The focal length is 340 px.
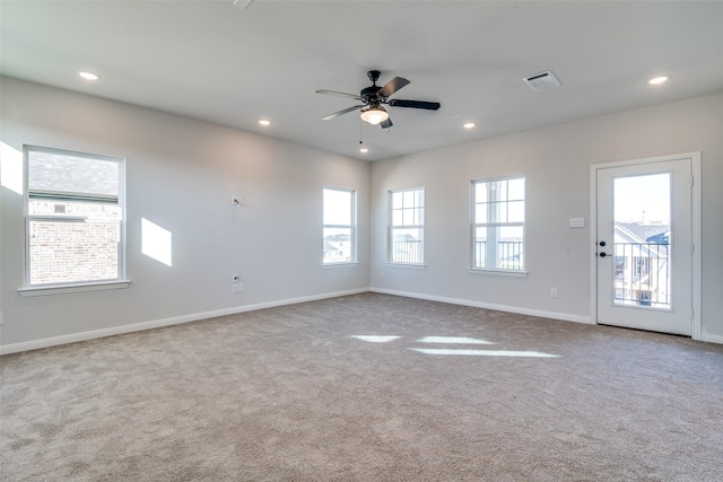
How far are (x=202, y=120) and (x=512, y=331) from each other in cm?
489

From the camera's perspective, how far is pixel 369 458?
1.75m

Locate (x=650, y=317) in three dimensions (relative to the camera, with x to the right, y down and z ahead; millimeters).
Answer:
(3508, 934, 4090)

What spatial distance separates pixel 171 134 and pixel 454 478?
474 cm

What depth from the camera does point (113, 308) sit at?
3943 mm

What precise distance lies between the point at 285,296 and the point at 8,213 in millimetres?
3408

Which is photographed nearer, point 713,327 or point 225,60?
point 225,60

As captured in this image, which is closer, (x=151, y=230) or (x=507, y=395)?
(x=507, y=395)

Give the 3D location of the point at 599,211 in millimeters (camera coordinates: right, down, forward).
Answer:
(3105, -384, 4395)

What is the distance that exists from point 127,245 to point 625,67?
5.57 meters

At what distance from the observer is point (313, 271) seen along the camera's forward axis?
604 centimetres

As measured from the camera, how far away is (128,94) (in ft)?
12.3

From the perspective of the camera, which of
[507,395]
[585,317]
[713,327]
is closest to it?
[507,395]

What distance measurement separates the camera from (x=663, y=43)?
271 centimetres

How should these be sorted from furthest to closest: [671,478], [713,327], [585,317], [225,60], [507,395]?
[585,317]
[713,327]
[225,60]
[507,395]
[671,478]

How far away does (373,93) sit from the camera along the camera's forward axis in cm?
318

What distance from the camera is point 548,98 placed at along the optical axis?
3.82 metres

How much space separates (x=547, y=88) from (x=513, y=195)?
197 centimetres

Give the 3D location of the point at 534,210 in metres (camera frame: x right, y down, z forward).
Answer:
(2.56, -0.45, 4.96)

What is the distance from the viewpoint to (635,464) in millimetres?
1705

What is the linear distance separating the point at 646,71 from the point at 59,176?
6.07 m

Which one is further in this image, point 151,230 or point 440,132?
point 440,132

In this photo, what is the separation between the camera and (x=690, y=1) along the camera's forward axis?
7.34 ft
